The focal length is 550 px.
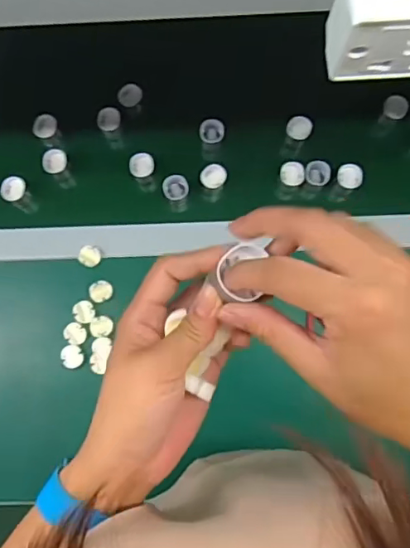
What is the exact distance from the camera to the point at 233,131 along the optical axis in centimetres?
74.5

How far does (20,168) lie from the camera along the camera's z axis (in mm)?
725

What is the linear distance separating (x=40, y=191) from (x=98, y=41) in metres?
0.210

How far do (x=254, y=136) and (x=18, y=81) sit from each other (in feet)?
1.039

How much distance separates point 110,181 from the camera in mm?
744

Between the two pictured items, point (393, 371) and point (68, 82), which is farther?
point (68, 82)

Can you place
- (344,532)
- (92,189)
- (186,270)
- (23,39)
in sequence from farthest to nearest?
(92,189) → (23,39) → (186,270) → (344,532)

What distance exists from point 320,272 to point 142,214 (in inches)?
21.16

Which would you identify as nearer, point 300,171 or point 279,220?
point 279,220

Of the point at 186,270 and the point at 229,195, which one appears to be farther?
the point at 229,195

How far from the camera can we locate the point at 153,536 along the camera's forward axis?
0.741 ft

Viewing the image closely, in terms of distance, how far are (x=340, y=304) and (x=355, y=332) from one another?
1.3 cm

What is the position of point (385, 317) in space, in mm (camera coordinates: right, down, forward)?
(75, 18, 231)

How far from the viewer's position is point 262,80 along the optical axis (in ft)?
2.382

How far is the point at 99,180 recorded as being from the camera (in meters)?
0.743

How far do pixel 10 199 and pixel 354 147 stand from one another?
0.470m

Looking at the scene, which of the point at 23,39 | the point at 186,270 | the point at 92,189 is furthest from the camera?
the point at 92,189

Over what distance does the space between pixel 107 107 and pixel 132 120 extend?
0.046 metres

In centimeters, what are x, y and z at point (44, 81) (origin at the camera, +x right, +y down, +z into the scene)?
(-20.7, -24.8, 69.3)

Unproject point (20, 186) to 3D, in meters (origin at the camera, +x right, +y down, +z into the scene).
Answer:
(-0.236, -0.111, 0.688)

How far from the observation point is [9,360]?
2.253 ft

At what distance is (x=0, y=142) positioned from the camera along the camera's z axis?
71.5cm

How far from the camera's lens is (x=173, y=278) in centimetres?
31.1
